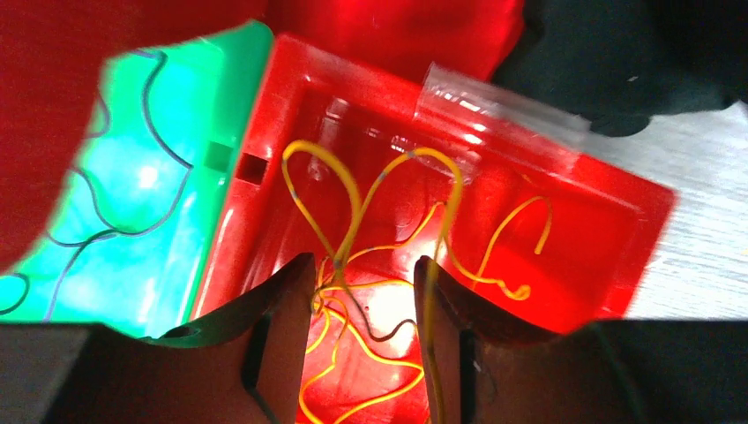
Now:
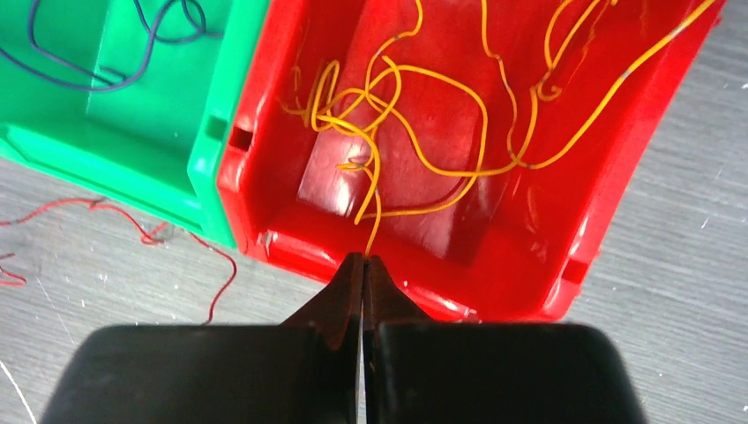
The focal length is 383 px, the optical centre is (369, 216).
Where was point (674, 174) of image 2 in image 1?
hidden
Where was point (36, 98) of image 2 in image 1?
out of view
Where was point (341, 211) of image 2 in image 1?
hidden
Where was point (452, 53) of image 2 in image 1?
[384, 250]
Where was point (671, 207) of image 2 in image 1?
hidden
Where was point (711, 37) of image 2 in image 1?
hidden
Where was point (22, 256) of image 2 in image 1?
out of view
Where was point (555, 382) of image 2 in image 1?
on the gripper
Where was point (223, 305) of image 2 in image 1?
out of view
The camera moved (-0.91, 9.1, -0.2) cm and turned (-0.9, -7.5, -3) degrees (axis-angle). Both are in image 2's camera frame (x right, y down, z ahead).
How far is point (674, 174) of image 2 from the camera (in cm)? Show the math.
Same point in image 1: hidden, so can't triangulate
Depth by eye ≈ 18.5 cm
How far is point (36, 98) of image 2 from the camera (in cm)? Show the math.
Same point in image 1: out of view, so can't triangulate
Depth by eye ≈ 17.0 cm
